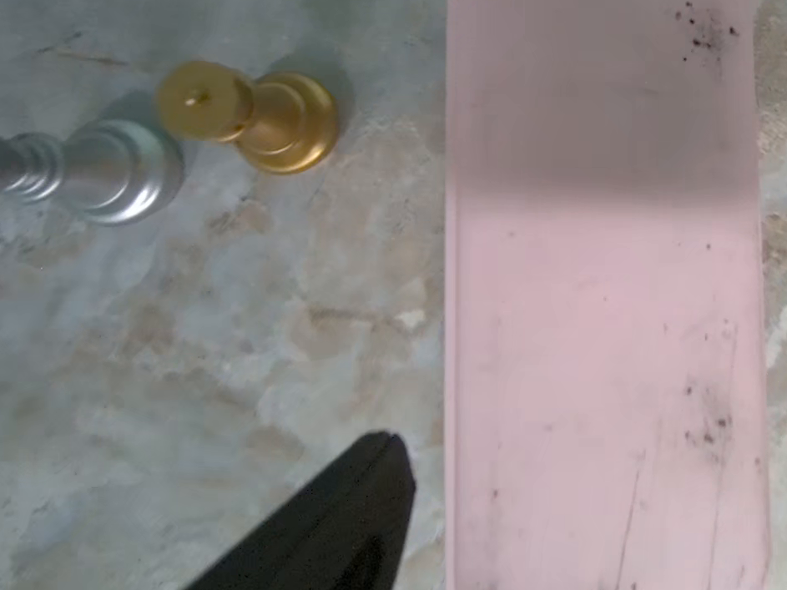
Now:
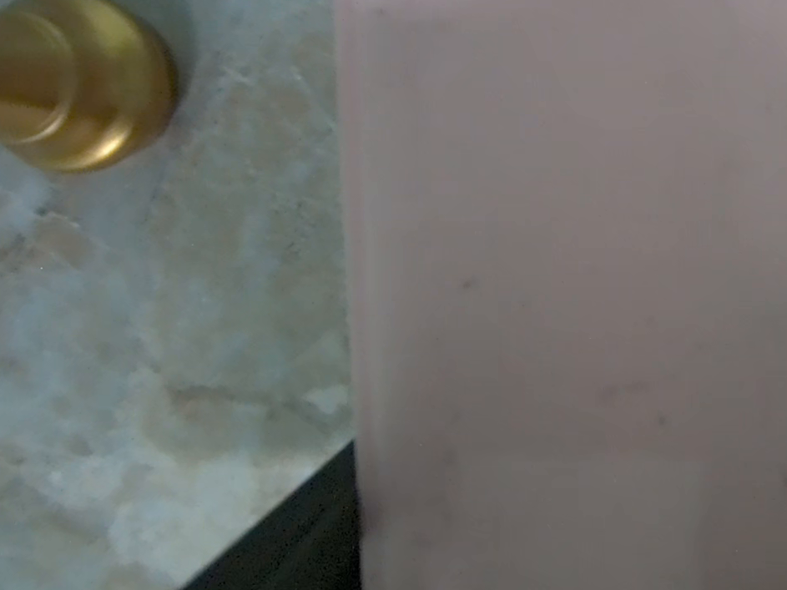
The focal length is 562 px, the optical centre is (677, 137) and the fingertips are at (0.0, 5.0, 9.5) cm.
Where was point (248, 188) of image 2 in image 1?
[376, 189]
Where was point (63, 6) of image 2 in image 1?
[294, 80]
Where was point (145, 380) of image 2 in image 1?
[295, 305]
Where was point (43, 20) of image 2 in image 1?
[289, 87]
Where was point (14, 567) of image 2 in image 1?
[188, 429]
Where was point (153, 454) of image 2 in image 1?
[294, 352]
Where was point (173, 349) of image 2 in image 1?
[316, 285]
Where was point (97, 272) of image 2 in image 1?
[273, 237]
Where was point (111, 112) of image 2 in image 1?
[311, 140]
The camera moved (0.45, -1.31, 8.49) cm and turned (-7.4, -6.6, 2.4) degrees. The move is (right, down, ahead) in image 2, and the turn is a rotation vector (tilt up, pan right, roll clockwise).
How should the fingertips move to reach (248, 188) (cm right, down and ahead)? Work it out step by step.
Same point in image 1: (376, 189)
Lens distortion: small
Without the rotation = (376, 189) rotated by (7.4, 6.6, -2.4) degrees = (457, 126)
Parallax in x = 457 - 248 = 209 px
Pixels from centre = 457 - 677 = -220 px
Depth = (focal length × move right - pixels from centre × move ahead) / parallax = (562 × 0.45 - (-220) × 8.49) / 209 = (252.9 - (-1867.8)) / 209 = 2120.7 / 209 = 10.1 cm
Right of the camera = (x - centre x) × depth / focal length = (248 - 677) × 10.1 / 562 = -7.7 cm
Down from the camera = (y - centre y) × depth / focal length = (188 - 137) × 10.1 / 562 = 0.9 cm
From the fingertips = (right, down, depth) - fingertips = (-7.7, 0.9, 10.1) - (0.0, 5.0, 9.5) = (-7.7, -4.1, 0.6) cm
Between the fingers? no
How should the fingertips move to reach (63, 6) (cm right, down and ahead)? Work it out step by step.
Same point in image 1: (294, 80)
Lens distortion: small
Without the rotation = (294, 80) rotated by (7.4, 6.6, -2.4) degrees = (373, 26)
Parallax in x = 373 - 63 = 310 px
Pixels from centre = 373 - 677 = -304 px
Depth = (focal length × move right - pixels from centre × move ahead) / parallax = (562 × 0.45 - (-304) × 8.49) / 310 = (252.9 - (-2580.96)) / 310 = 2833.86 / 310 = 9.1 cm
Right of the camera = (x - centre x) × depth / focal length = (63 - 677) × 9.1 / 562 = -9.9 cm
Down from the camera = (y - centre y) × depth / focal length = (6 - 137) × 9.1 / 562 = -2.1 cm
From the fingertips = (right, down, depth) - fingertips = (-9.9, -2.1, 9.1) - (0.0, 5.0, 9.5) = (-9.9, -7.1, -0.4) cm
Between the fingers? no
